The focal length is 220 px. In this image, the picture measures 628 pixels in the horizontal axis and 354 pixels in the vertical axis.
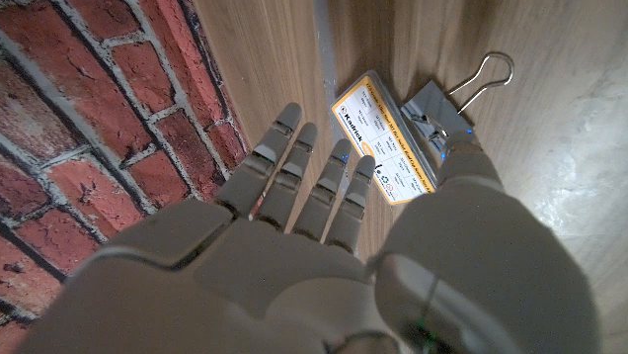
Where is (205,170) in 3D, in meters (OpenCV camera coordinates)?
(-0.212, -0.011, 0.435)

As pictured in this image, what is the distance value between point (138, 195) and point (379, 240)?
15.06 inches

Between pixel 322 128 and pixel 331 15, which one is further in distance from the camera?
pixel 322 128

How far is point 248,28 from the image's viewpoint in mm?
292

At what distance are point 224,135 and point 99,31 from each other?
21.6 centimetres

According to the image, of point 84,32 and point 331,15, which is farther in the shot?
point 84,32

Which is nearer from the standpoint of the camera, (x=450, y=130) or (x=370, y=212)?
(x=450, y=130)

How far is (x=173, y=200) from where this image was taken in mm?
387

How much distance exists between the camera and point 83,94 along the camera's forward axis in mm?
292

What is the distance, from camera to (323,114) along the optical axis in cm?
27.9

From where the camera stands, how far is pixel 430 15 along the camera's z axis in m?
0.158

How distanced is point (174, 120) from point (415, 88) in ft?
1.235

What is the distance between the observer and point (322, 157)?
32.7 centimetres

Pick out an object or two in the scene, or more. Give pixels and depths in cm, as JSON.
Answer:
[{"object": "paper clamp", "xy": [442, 110], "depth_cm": 17.7}]

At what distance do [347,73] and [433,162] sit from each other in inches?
4.64

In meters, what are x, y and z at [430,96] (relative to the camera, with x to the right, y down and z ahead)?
(0.093, -0.060, 0.177)

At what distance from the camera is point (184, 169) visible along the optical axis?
39.8 centimetres

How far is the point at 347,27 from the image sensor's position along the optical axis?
20.3cm
